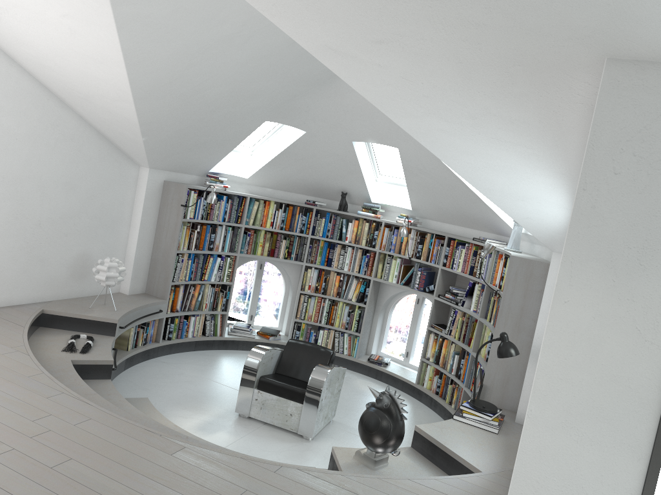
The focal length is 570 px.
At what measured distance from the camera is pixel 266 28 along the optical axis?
4.43 meters

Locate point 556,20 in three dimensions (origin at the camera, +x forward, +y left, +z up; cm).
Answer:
(245, -96, 90)

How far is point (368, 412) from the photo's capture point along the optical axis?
3.92 meters

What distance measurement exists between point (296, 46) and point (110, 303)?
131 inches

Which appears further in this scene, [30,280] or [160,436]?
[30,280]

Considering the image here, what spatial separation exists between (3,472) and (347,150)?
16.3ft

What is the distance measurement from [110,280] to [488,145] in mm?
4020

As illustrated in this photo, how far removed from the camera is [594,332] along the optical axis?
8.37 feet

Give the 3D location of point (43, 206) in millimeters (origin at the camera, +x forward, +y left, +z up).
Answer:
(5457, 2737, 227)

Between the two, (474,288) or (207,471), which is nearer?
(207,471)

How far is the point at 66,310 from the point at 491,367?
4048 millimetres

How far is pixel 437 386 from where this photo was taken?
22.2 ft

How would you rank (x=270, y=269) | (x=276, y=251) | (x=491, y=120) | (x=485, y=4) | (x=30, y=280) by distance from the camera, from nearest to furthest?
(x=485, y=4) < (x=491, y=120) < (x=30, y=280) < (x=276, y=251) < (x=270, y=269)

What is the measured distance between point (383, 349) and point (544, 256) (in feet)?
45.1

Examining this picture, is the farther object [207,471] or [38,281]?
[38,281]

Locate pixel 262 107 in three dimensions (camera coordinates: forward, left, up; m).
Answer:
(5.86, 0.70, 1.26)

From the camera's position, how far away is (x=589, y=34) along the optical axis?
2.46m

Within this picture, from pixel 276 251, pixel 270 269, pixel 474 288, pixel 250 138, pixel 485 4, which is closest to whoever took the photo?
pixel 485 4

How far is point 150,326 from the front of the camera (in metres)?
6.61

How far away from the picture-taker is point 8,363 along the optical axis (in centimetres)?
406

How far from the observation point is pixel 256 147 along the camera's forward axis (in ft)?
24.1

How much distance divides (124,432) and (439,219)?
493cm

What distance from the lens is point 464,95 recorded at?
10.4 ft
